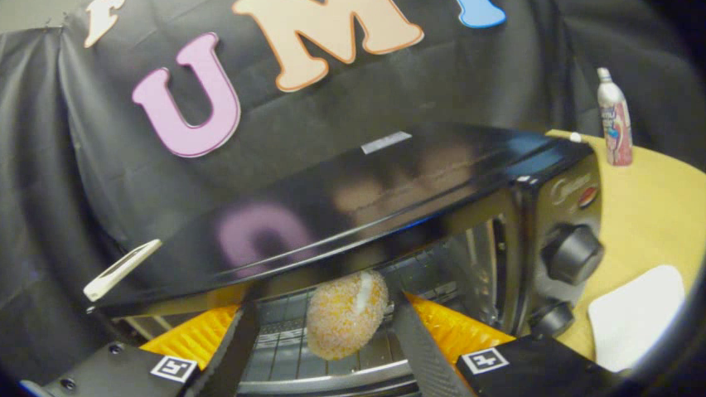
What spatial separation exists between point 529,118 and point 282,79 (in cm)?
61.2

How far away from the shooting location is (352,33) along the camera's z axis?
1.577 ft

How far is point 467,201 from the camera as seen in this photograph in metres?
0.096

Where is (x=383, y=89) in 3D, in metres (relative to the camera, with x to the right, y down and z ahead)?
(0.069, -0.263, 0.534)

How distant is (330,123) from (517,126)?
469 mm

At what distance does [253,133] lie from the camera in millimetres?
560

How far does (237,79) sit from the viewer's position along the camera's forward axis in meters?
0.511

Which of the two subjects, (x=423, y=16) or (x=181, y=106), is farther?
(x=181, y=106)

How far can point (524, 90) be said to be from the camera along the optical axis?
53.7 cm

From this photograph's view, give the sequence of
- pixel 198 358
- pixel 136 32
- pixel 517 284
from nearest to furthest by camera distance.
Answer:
1. pixel 198 358
2. pixel 517 284
3. pixel 136 32

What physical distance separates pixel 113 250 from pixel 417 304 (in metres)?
0.912

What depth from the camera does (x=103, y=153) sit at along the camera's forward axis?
0.544 m

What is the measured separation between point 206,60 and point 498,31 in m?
0.720

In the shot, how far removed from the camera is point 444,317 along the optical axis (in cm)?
11.2

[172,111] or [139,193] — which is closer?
[172,111]

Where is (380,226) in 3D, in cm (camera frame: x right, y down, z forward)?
(1.1, 1.2, 10.3)

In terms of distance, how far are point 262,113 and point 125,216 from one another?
1.872 feet

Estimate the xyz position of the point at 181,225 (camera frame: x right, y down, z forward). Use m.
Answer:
(-0.471, 0.088, 0.640)

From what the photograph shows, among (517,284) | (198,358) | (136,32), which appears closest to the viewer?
(198,358)

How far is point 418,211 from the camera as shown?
0.101 metres

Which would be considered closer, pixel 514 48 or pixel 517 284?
pixel 517 284

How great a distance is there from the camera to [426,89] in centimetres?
53.6

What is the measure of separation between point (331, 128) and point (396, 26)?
0.312 m
